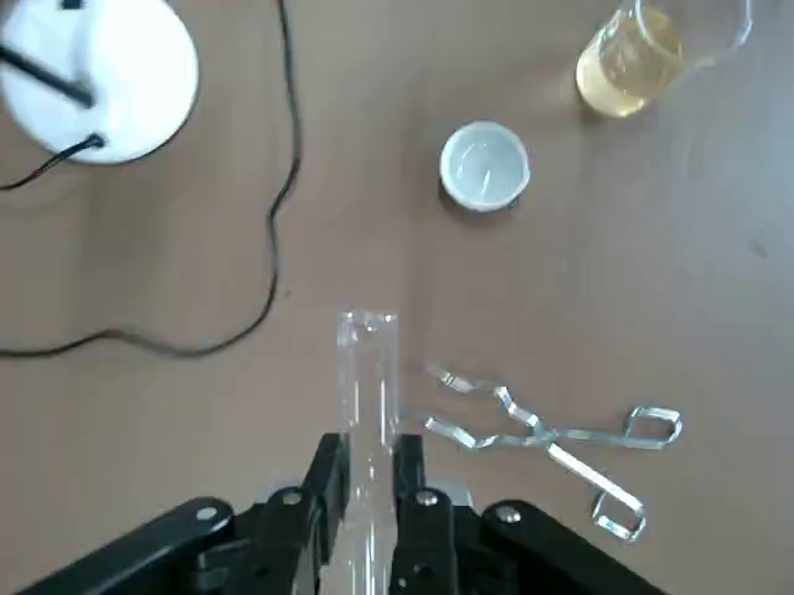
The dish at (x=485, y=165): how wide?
69 millimeters.
